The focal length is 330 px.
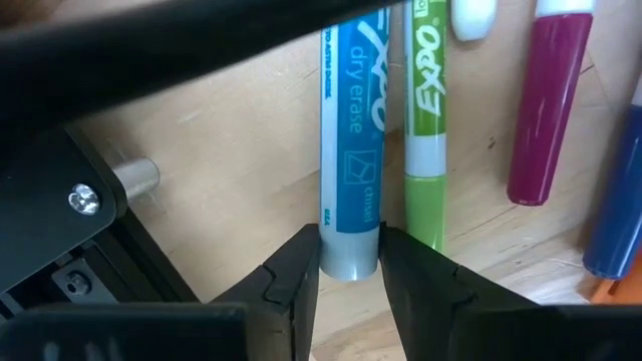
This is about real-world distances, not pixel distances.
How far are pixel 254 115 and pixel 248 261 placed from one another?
55 millimetres

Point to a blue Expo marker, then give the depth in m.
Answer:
(350, 119), 0.083 m

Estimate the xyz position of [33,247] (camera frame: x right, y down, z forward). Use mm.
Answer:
(-96, 21, 107)

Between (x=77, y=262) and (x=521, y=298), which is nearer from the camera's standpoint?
(x=521, y=298)

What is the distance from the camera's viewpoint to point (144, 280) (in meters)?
0.119

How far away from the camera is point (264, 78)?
0.326 feet

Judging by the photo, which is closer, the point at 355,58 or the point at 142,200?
the point at 355,58

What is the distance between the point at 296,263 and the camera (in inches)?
2.98

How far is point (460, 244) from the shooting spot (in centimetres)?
10.5

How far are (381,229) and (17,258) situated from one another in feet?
0.405

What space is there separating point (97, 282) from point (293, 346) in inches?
3.29

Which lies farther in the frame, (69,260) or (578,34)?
(69,260)

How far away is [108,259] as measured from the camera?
0.111 meters

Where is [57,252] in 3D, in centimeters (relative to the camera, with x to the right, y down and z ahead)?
(-8.7, 2.3, 10.5)

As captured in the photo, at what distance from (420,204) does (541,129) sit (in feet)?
0.118

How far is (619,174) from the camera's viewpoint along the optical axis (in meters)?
0.086

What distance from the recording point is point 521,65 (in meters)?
0.085

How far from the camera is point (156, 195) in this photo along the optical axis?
4.77 inches
